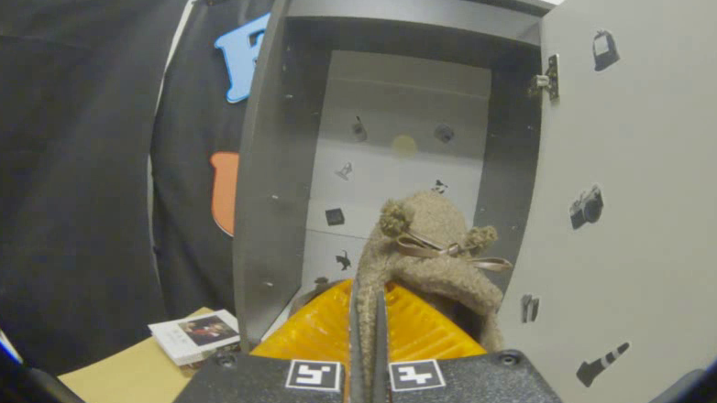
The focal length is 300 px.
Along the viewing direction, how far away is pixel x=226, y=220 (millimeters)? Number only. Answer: 842
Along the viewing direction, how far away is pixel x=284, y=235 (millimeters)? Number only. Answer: 487
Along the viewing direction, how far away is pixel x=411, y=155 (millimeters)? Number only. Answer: 558
